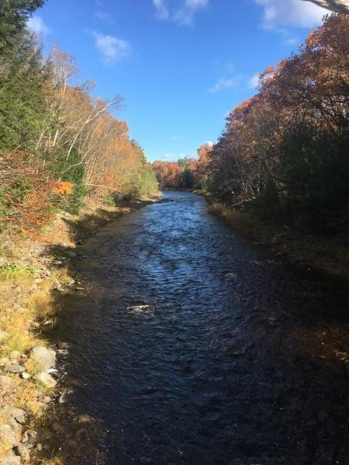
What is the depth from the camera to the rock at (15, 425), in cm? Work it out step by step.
Edge pixels: (9, 418), (21, 433)
Physical size across the view ≈ 32.2 cm
Size in the image = √((21 - 9)² + (433 - 418)²) = 19 px
Focal length ≈ 300 px
Depth = focal length × physical size / size in the image = 300 × 32.2 / 19 = 508.4 cm
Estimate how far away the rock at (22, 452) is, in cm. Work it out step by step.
Edge pixels: (15, 445), (29, 460)
Physical size across the view ≈ 31.7 cm
Size in the image = √((29 - 15)² + (460 - 445)²) = 21 px
Depth = focal length × physical size / size in the image = 300 × 31.7 / 21 = 452.9 cm
